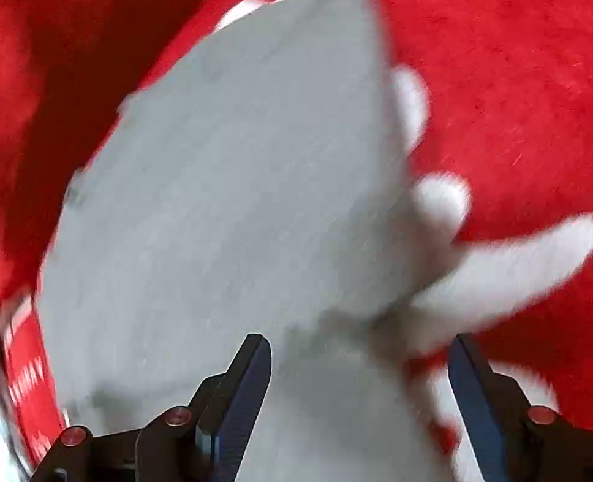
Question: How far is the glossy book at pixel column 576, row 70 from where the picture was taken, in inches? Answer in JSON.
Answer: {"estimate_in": null}

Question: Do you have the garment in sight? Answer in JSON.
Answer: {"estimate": true}

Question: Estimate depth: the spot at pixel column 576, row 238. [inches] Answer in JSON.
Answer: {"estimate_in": 4.5}

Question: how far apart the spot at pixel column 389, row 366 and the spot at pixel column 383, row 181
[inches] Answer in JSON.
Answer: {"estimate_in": 3.2}

